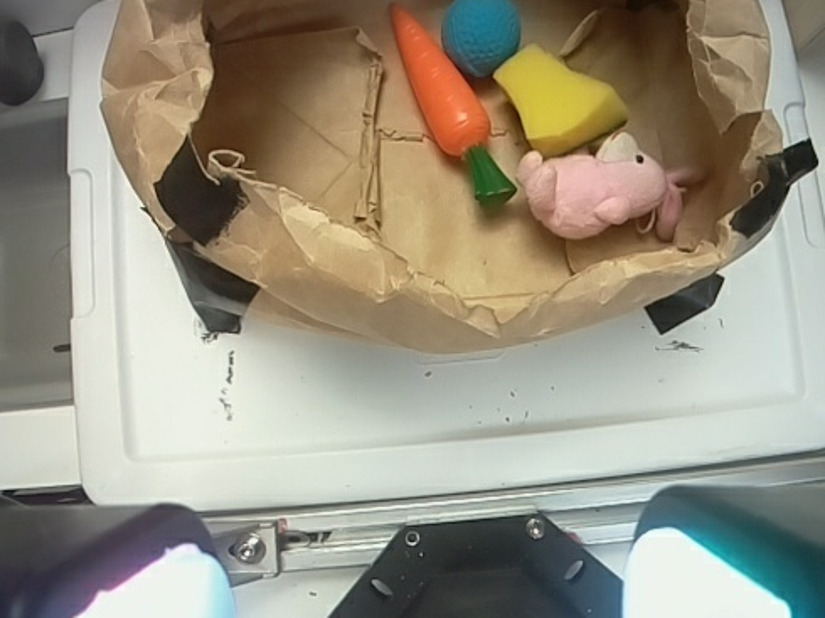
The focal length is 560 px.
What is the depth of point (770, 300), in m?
0.275
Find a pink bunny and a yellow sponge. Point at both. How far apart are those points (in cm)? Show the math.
Pink bunny: at (595, 196), depth ≈ 24.9 cm
Yellow sponge: at (563, 100), depth ≈ 25.5 cm
Difference in the image plane ≈ 4.9 cm
Depth difference = 25.5 - 24.9 = 0.6 cm
Distance = √(difference in the image plane² + depth difference²) = √(4.9² + 0.6²) = 4.9 cm
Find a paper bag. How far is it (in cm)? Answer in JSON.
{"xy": [317, 260], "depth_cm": 16.8}
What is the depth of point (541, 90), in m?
0.260
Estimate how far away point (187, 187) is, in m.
0.174
